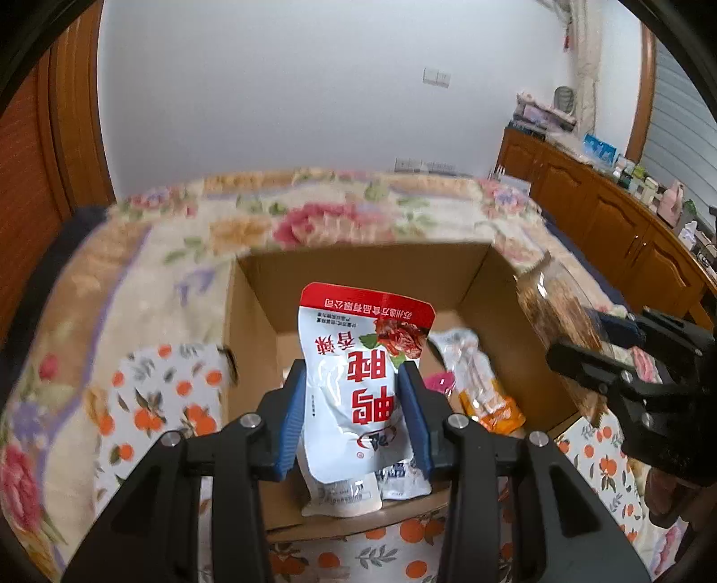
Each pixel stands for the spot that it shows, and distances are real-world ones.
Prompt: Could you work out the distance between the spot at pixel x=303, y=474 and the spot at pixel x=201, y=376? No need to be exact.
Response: 17 centimeters.

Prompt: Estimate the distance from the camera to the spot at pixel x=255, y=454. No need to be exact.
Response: 7 centimeters.

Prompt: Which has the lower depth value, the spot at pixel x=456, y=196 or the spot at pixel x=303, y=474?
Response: The spot at pixel x=303, y=474.

